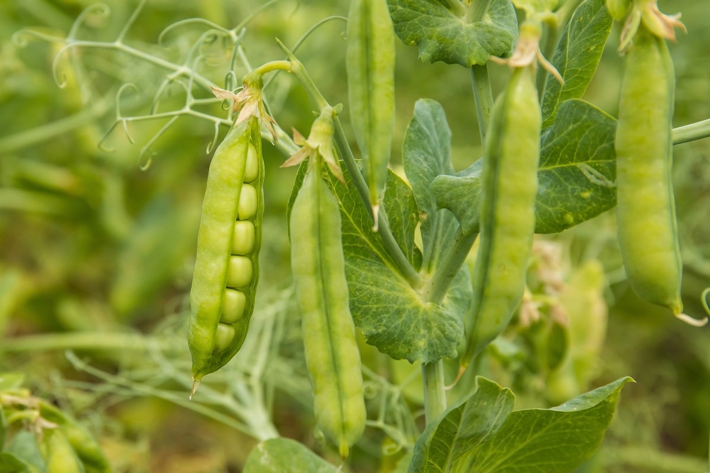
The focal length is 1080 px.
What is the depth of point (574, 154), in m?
0.264
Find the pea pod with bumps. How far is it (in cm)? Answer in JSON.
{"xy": [507, 202], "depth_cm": 23.4}
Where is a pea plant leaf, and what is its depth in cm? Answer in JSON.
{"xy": [515, 434], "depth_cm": 29.4}
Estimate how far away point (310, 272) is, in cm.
25.0
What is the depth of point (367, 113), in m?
0.251
